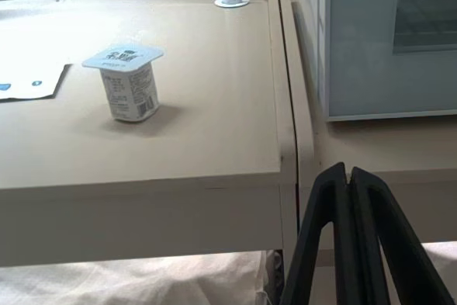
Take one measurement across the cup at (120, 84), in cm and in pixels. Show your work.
Physical size ≈ 8.0 cm
Opposite edges: (118, 121), (124, 43)
Apparent size = √((124 - 118)² + (121 - 43)²) = 78 px
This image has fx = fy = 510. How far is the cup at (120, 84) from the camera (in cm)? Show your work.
Distance = focal length × physical size / apparent size = 510 × 8.0 / 78 = 52.3 cm
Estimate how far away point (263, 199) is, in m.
0.480
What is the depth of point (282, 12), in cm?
72.0
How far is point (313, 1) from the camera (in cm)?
51.3
